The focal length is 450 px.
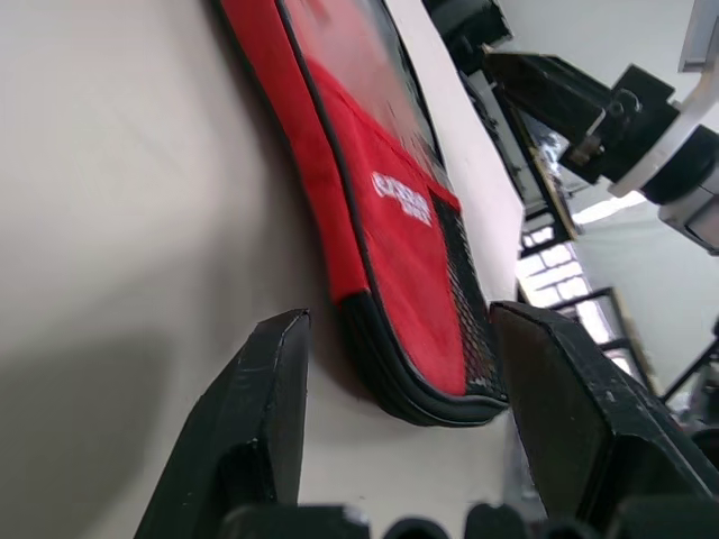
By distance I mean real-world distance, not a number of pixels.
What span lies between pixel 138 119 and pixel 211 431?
10.3cm

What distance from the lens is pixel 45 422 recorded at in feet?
0.279

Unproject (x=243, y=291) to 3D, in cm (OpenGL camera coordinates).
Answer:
(-3.7, -0.6, -13.6)

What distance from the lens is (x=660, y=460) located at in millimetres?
58

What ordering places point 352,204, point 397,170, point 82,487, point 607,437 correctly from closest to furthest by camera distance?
point 607,437
point 82,487
point 352,204
point 397,170

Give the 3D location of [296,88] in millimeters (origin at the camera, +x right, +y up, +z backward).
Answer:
(-24, 65, -154)

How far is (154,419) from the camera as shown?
0.332 feet

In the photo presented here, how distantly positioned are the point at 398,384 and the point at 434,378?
0.057 feet

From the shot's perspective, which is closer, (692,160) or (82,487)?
(82,487)

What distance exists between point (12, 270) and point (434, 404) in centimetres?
12.6

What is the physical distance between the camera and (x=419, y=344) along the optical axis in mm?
157

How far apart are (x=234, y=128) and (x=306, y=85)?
0.030 metres

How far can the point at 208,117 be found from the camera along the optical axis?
0.491 feet

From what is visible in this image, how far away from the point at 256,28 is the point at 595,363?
15.6 cm

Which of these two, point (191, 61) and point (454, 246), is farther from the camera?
point (454, 246)

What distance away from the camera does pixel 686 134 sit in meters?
0.230

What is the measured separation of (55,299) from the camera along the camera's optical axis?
0.093 m

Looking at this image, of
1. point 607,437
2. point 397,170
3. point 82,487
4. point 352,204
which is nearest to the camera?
point 607,437

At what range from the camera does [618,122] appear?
234 mm

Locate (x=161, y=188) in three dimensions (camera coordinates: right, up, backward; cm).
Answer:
(-5.8, 2.4, -12.4)

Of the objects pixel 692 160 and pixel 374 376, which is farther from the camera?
pixel 692 160

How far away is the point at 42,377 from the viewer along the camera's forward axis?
87 mm

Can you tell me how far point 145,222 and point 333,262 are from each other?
57 mm
